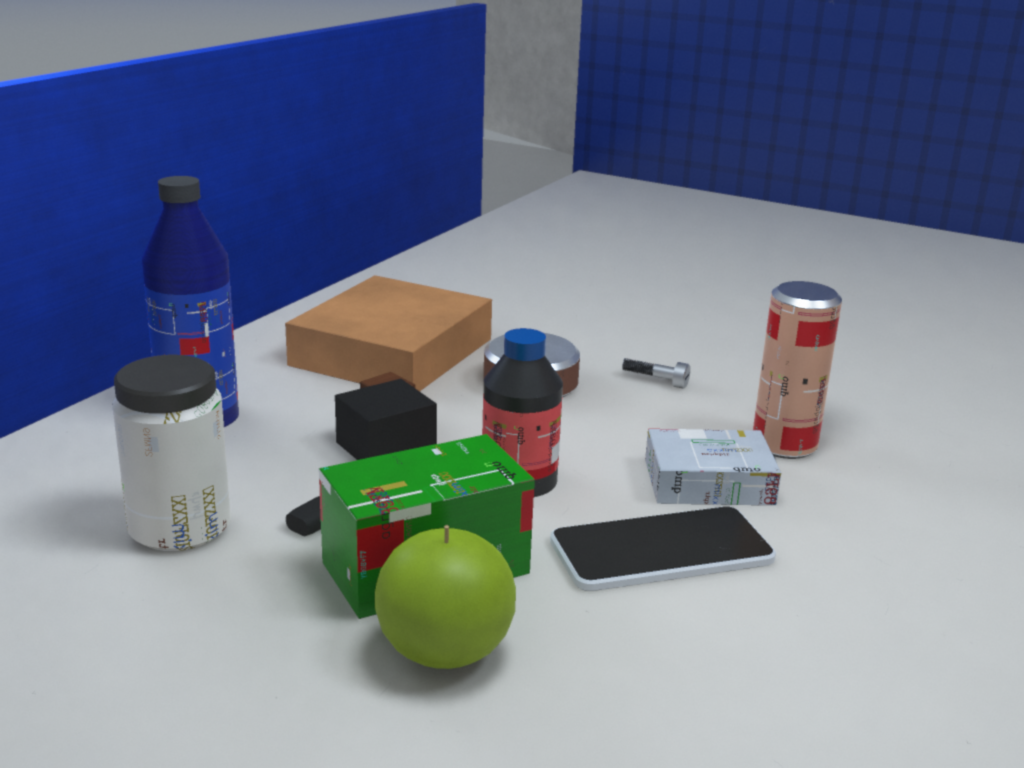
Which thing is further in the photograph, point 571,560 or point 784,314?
point 784,314

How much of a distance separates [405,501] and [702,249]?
80.7 cm

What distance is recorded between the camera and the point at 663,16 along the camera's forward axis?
5.252ft

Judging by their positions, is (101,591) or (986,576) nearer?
(101,591)

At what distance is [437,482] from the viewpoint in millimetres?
720

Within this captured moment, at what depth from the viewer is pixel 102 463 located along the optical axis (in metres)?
0.87

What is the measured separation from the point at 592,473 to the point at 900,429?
11.11 inches

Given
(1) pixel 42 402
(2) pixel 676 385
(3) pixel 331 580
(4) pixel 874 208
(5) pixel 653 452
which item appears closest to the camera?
(3) pixel 331 580

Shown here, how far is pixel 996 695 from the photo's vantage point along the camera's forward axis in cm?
66.3

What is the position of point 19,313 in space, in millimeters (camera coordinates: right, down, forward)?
(-476, -68, 1116)

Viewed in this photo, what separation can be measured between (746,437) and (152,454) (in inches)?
17.21

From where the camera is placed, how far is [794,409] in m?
0.90

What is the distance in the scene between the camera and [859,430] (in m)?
0.97

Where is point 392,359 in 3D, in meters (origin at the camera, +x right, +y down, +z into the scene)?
(-0.103, -0.021, 0.994)

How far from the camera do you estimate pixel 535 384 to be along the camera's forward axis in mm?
817

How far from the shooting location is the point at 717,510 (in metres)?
0.83

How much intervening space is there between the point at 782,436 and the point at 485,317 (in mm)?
323

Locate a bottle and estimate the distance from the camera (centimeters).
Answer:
[190, 288], 87.5 centimeters

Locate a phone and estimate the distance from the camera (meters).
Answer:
[660,548], 0.778 meters
